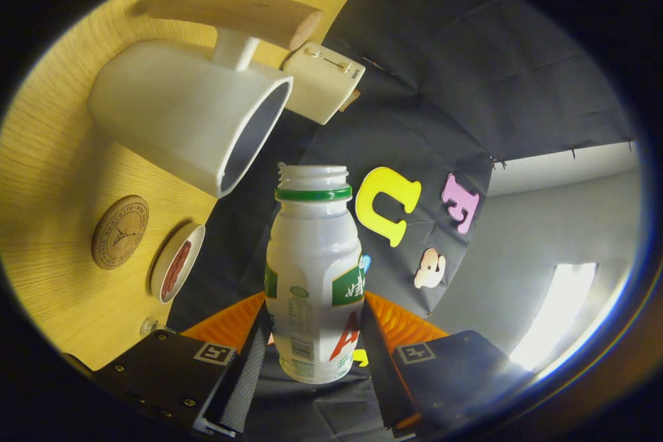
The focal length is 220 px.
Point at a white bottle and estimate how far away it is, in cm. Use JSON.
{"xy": [314, 272], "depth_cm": 9.8}
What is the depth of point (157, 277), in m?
0.249
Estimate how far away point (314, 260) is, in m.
0.099
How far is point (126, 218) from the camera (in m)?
0.153
